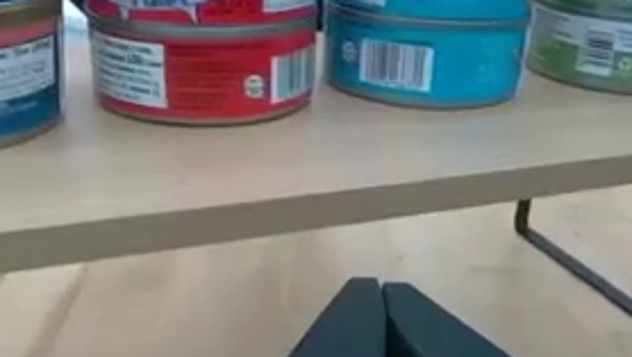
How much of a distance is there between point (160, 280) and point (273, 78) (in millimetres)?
213

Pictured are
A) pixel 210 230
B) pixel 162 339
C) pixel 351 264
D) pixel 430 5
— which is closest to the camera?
pixel 210 230

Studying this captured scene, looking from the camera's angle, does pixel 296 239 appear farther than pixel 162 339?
Yes

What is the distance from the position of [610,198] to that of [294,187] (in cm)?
42.5

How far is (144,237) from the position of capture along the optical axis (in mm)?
190

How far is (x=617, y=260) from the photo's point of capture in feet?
1.560

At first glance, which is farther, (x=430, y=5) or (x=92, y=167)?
(x=430, y=5)

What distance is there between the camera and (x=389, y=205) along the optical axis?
216 millimetres

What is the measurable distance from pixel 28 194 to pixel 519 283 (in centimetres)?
32.7

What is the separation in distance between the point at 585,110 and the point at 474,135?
63mm

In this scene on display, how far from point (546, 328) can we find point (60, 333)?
0.851 feet

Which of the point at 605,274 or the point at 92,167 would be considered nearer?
the point at 92,167

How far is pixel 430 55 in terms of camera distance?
27.2cm

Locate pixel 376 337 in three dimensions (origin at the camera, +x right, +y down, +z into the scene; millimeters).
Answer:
(7, 18, 83)

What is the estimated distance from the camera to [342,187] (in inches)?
8.29

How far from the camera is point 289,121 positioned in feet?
0.850

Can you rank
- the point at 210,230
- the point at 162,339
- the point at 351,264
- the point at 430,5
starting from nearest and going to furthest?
the point at 210,230, the point at 430,5, the point at 162,339, the point at 351,264

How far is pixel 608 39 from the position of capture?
0.306 meters

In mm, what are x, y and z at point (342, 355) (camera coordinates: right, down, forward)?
(3, 19, 78)

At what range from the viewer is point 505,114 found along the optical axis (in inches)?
11.01

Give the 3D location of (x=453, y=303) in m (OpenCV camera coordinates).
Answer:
(0.079, 0.072, 0.422)

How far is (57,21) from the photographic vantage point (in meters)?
0.236

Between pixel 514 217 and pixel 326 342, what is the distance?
1.513 feet
